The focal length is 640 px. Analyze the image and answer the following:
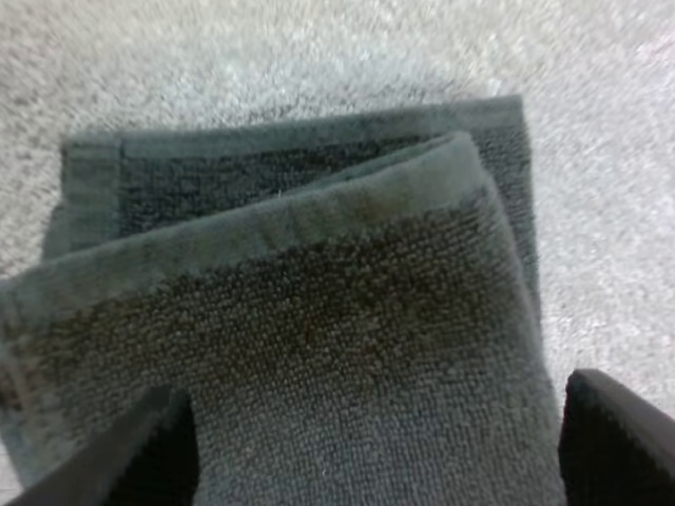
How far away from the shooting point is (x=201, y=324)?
0.169 meters

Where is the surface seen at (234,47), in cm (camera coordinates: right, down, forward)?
(-3.8, -6.9, 20.7)

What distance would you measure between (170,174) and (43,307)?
4.9 centimetres

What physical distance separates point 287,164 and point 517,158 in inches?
2.62

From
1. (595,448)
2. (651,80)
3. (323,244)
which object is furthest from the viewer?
(651,80)

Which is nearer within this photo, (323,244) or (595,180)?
(323,244)

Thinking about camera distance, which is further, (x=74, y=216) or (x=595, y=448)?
(x=74, y=216)

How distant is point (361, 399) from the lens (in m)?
0.175

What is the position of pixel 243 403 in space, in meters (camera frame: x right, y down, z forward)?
(-0.029, 0.037, 0.173)

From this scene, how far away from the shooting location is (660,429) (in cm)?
7.6

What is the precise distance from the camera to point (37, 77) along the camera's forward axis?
0.201 m

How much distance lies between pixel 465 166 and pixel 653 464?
9.6cm

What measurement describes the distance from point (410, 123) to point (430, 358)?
6.6 centimetres

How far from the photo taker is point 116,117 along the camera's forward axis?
204mm

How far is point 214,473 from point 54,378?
48mm

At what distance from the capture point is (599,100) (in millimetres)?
219

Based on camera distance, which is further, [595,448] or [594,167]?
[594,167]

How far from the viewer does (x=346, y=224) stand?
16.0 cm

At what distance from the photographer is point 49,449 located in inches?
6.64

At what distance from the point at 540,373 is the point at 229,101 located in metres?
0.127

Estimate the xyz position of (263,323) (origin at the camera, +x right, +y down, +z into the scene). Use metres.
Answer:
(-0.024, 0.016, 0.170)

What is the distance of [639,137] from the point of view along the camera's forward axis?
0.222 m

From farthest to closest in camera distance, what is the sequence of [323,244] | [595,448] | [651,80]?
[651,80] → [323,244] → [595,448]
